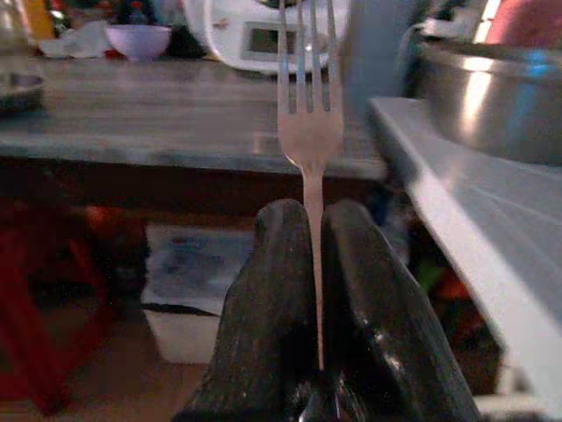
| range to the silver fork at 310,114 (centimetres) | 13 |
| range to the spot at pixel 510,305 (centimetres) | 21 |
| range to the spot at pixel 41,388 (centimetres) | 80 |
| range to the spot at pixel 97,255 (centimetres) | 98 |
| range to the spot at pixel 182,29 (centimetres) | 90 |
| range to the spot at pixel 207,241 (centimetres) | 105 |
